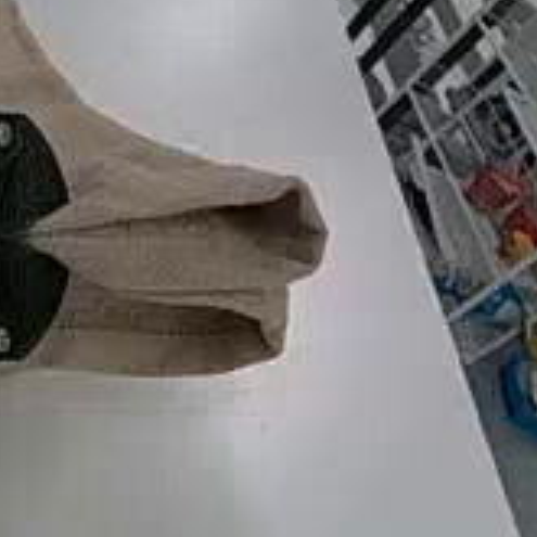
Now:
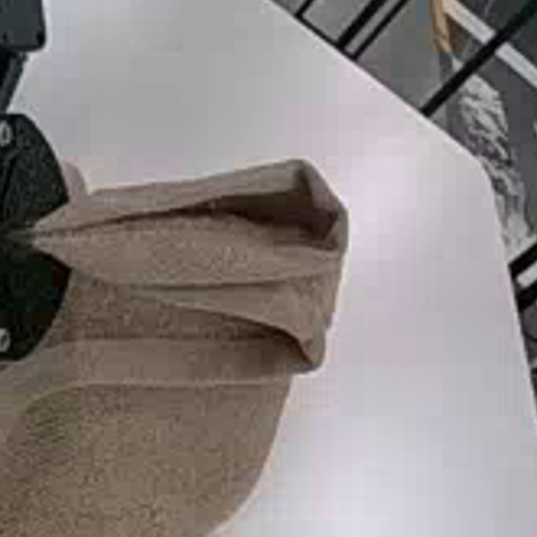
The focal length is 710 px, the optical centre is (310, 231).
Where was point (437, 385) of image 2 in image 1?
[275, 51]
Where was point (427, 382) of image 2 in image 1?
[266, 48]
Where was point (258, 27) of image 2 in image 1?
out of view
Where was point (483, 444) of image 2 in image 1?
[318, 92]
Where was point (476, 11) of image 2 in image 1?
out of view
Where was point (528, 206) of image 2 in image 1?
out of view
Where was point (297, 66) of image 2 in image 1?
out of view
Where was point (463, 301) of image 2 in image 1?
out of view
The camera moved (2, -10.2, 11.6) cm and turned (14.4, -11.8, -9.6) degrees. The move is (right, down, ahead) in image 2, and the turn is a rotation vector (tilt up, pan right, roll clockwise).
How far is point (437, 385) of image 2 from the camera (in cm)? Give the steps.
Same point in image 1: (275, 51)
Lens distortion: small
Corrected for the turn = (275, 51) rotated by (-14.4, 11.8, 9.6) degrees = (436, 241)
Shift in y = 241 − 385 = -144 px
Pixels from centre = 241 − 231 = 10 px
Depth = (focal length × move down − pixels from centre × move ahead) / shift = (710 × (-10.2) − 10 × 11.6) / (-144) = (-7242 − 116) / (-144) = -7358 / (-144) = 51.1 cm
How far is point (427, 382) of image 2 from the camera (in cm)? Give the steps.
Same point in image 1: (266, 48)
Lens distortion: small
Corrected for the turn = (266, 48) rotated by (-14.4, 11.8, 9.6) degrees = (428, 237)
Shift in y = 237 − 382 = -145 px
Pixels from centre = 237 − 231 = 6 px
Depth = (focal length × move down − pixels from centre × move ahead) / shift = (710 × (-10.2) − 6 × 11.6) / (-145) = (-7242 − 69.6) / (-145) = -7311.6 / (-145) = 50.4 cm
